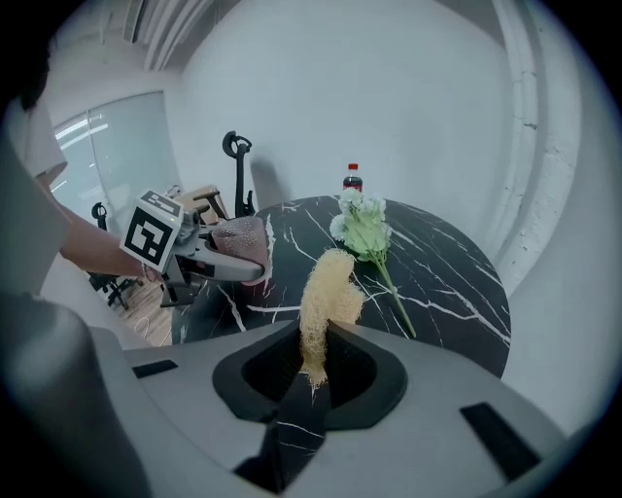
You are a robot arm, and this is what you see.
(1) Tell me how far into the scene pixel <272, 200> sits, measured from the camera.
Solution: 47.4 in.
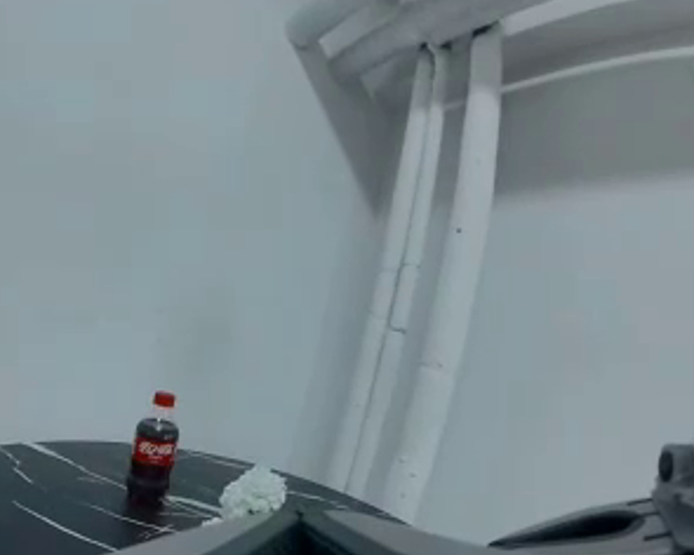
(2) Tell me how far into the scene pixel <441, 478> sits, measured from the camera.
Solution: 33.4 in.
